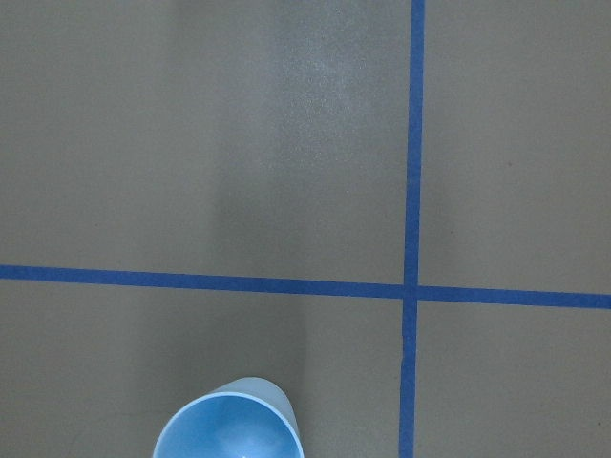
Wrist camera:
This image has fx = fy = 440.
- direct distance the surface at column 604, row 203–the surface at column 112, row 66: 0.371 metres
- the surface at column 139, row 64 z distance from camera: 0.329 metres
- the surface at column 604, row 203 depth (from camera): 0.309 metres
